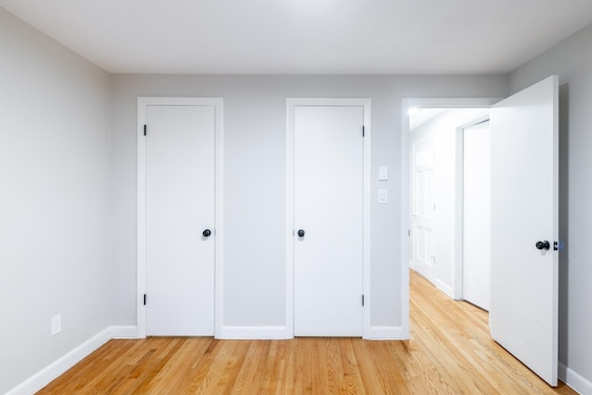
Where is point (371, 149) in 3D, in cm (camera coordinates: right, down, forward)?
(66, -42, 265)

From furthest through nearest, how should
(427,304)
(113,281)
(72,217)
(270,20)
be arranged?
(427,304), (113,281), (72,217), (270,20)

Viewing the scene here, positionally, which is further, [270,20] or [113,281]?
[113,281]

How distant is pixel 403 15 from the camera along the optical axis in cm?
177

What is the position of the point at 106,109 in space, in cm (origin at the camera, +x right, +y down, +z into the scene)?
(-164, -76, 269)

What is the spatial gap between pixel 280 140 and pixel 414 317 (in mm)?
2239

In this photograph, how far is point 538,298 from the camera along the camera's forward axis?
2.03 meters

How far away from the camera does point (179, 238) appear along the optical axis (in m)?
2.68

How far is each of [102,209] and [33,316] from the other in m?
0.94

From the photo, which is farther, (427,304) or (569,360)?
(427,304)

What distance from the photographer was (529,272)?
2.12m

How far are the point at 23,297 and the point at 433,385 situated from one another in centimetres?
263

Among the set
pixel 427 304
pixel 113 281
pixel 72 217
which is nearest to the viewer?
pixel 72 217

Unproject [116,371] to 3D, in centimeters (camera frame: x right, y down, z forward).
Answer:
(-127, 123, 217)

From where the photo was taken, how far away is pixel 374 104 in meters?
2.66

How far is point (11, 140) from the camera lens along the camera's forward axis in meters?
1.82

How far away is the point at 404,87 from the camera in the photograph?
2657 millimetres

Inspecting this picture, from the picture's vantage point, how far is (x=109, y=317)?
2.70m

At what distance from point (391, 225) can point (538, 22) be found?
5.47 feet

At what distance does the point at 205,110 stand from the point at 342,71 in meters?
1.23

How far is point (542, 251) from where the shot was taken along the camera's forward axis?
2003 mm

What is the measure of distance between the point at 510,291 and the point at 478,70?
1830mm
